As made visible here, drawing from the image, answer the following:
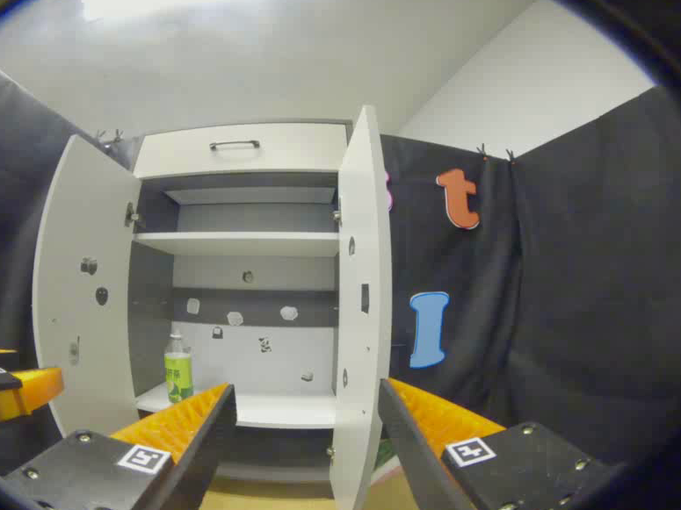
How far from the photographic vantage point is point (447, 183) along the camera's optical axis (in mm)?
1093

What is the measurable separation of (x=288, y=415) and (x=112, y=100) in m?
3.055

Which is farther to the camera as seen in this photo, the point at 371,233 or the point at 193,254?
the point at 193,254

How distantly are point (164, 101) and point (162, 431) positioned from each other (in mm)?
2920

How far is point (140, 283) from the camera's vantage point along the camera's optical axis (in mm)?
554

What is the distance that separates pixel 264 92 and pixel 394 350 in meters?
2.494

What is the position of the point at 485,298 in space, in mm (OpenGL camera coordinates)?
(586, -188, -1008)

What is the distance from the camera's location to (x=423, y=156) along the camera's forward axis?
1114 mm

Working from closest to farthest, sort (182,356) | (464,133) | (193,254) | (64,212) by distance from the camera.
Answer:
1. (64,212)
2. (182,356)
3. (193,254)
4. (464,133)

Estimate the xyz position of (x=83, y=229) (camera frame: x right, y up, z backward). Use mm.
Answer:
(-446, 61, -337)

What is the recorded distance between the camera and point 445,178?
3.596 ft

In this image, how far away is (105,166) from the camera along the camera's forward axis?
0.379m

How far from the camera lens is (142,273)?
57.1 centimetres

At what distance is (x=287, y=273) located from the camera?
0.850m

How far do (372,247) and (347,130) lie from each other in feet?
1.551

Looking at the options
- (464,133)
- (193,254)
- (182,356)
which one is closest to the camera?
(182,356)

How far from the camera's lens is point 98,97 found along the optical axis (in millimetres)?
1449

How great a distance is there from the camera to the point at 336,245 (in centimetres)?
67.3

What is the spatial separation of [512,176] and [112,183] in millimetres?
1527

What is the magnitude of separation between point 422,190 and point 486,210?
31.4 cm

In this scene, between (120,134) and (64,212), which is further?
(120,134)

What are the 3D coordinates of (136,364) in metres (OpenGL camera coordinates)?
(-0.486, -0.302, -0.498)
